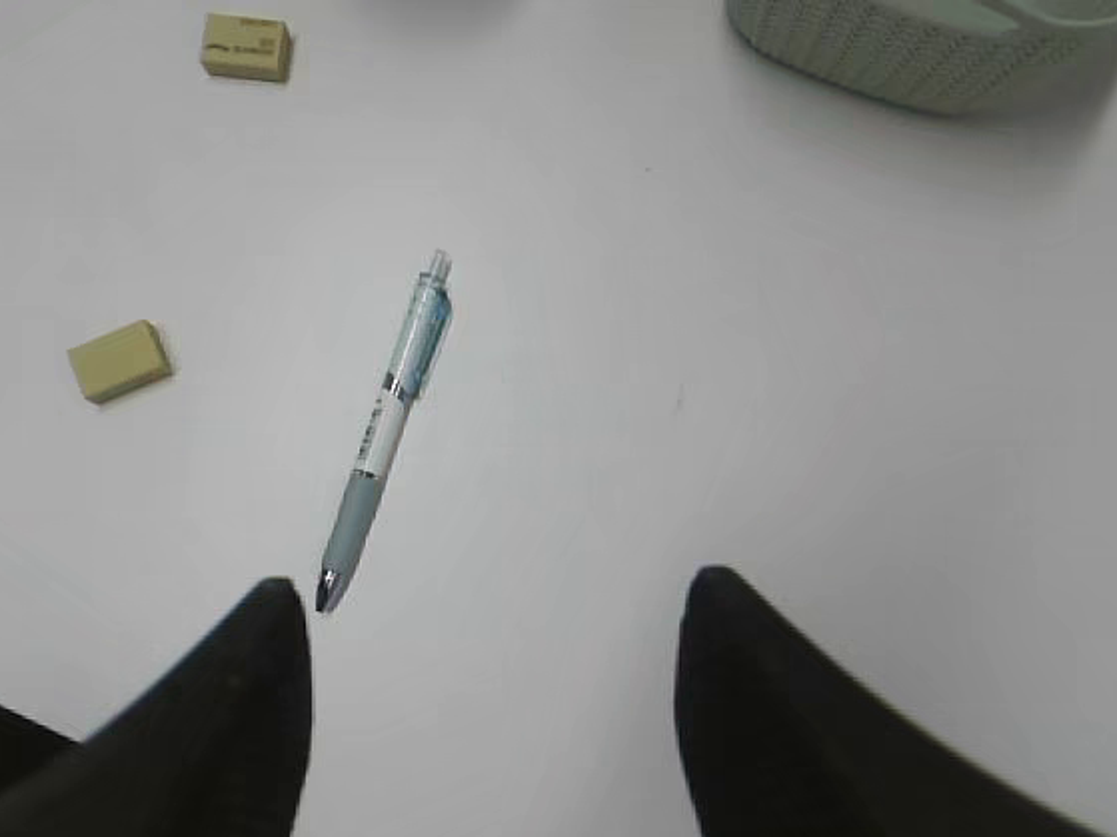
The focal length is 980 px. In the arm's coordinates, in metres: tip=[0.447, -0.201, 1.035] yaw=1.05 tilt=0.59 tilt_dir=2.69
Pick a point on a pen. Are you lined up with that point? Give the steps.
Pen: at (428, 318)
Going straight down, the gripper lands at: (512, 614)
Gap right in the image ≈ -0.032 m
Gap up in the image ≈ 0.113 m
Image right, in the arm's axes = (cos(yaw), sin(yaw)) = (cos(1.05), sin(1.05)) = (0.498, 0.867)
Image up, in the arm's axes = (-sin(yaw), cos(yaw)) = (-0.867, 0.498)
Move = gap right × image right + gap up × image up = -0.032 × (0.498, 0.867) + 0.113 × (-0.867, 0.498) = (-0.114, 0.029) m
Target = tip + move = (0.447, -0.201) + (-0.114, 0.029) = (0.333, -0.172) m
Length of the move = √((-0.114)² + 0.029²) = 0.118 m
Lined up (within 0.02 m)? 0.118 ≥ 0.02, so no
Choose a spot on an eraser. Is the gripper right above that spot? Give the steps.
Eraser: at (122, 360)
Going straight down, the gripper lands at: (512, 614)
Gap right in the image ≈ -0.148 m
Gap up in the image ≈ 0.096 m
Image right, in the arm's axes = (cos(yaw), sin(yaw)) = (cos(1.05), sin(1.05)) = (0.498, 0.867)
Image up, in the arm's axes = (-sin(yaw), cos(yaw)) = (-0.867, 0.498)
Move = gap right × image right + gap up × image up = -0.148 × (0.498, 0.867) + 0.096 × (-0.867, 0.498) = (-0.157, -0.081) m
Target = tip + move = (0.447, -0.201) + (-0.157, -0.081) = (0.290, -0.282) m
Length of the move = √((-0.157)² + (-0.081)²) = 0.177 m
Lined up (within 0.02 m)? 0.177 ≥ 0.02, so no
